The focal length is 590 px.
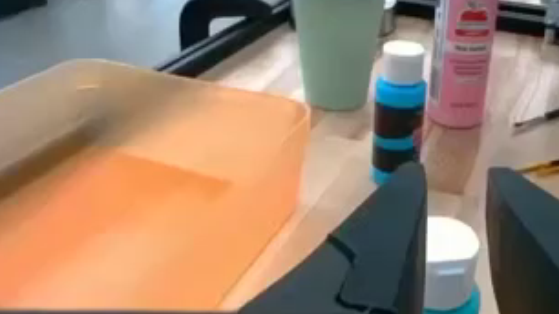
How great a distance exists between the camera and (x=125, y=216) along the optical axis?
0.40 meters

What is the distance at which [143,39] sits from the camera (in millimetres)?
3010

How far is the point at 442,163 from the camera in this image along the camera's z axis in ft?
1.42

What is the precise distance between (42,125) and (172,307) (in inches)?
7.99

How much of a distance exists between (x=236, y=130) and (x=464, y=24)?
191 millimetres

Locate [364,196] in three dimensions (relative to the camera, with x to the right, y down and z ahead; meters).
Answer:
(0.058, 0.027, 0.404)

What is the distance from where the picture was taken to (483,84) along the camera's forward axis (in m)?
0.46

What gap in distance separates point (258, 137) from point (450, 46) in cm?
17.2

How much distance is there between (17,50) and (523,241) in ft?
10.23

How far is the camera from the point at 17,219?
39.8 cm

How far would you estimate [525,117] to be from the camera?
0.49m

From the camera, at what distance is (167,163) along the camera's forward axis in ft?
1.45

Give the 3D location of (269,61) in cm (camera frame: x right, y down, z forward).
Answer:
(-0.9, -9.8, 61.0)

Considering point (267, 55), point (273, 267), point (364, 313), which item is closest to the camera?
point (364, 313)

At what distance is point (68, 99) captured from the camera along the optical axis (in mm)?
440

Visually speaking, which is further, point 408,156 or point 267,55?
point 267,55

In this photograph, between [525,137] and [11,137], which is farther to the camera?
[525,137]

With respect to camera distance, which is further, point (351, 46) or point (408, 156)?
point (351, 46)

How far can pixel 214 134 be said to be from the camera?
41.1cm

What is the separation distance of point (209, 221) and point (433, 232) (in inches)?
4.89

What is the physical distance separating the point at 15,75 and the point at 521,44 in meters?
2.45

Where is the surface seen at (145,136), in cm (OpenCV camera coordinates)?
(-9.1, -1.6, 44.1)

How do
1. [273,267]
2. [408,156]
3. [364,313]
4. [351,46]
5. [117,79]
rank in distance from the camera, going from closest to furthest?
[364,313] → [273,267] → [408,156] → [117,79] → [351,46]
